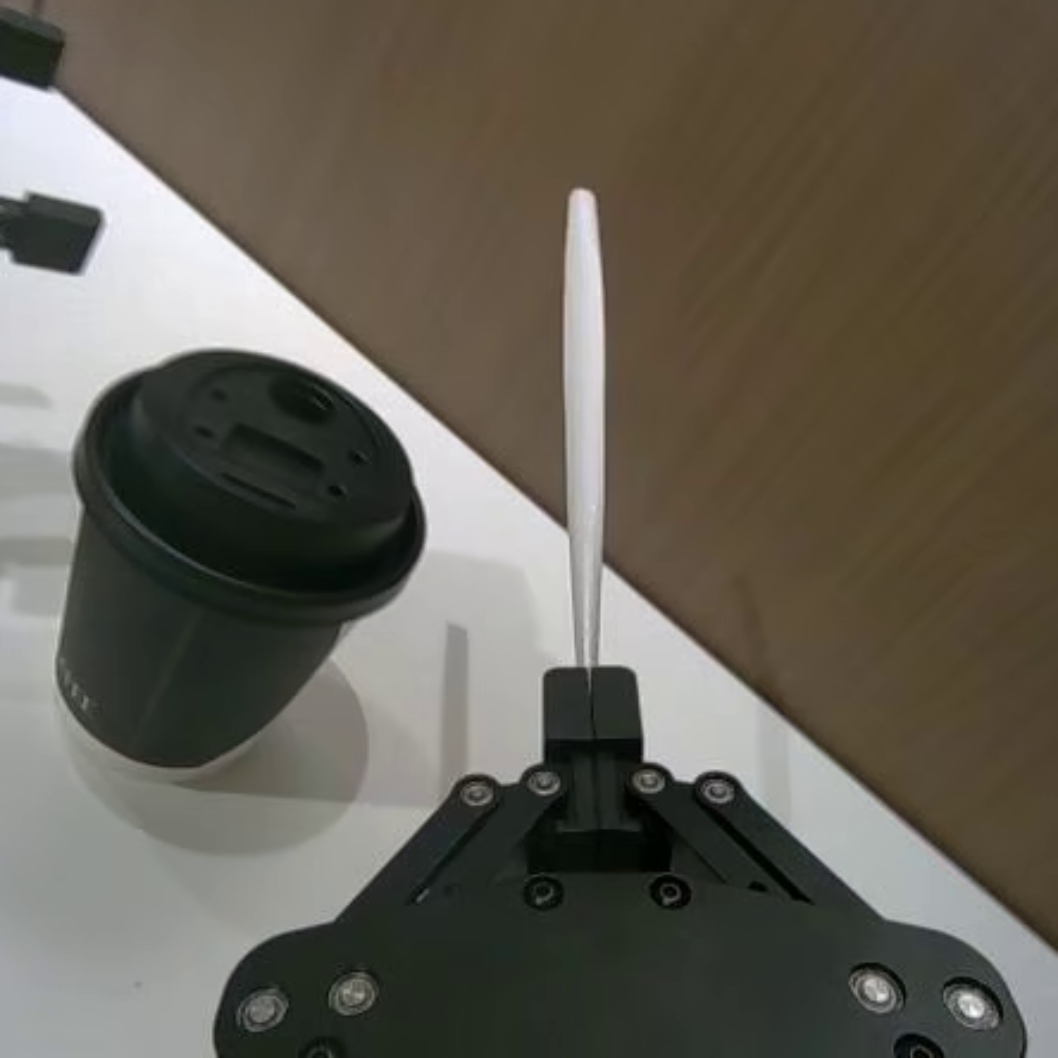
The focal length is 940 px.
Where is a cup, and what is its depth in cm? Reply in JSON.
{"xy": [251, 523], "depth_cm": 21.3}
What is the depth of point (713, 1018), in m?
0.097
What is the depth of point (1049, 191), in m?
0.348
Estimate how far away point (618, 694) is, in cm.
16.1
